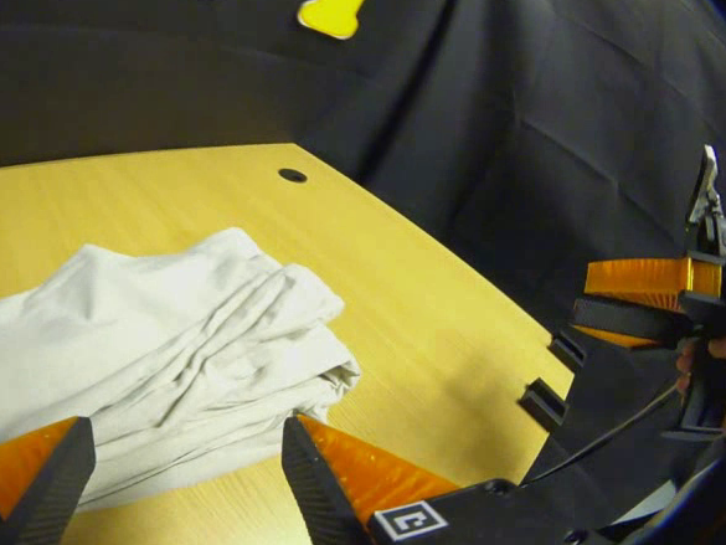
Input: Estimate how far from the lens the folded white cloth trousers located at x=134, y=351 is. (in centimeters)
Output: 26.4 cm.
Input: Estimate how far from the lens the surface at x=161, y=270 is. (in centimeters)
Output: 31.9 cm.
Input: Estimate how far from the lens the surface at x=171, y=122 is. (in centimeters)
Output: 50.3 cm.
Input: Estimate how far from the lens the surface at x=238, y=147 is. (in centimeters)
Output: 69.0 cm.
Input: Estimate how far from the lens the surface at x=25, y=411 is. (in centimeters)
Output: 18.5 cm.
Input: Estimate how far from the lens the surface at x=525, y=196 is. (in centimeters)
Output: 95.1 cm.
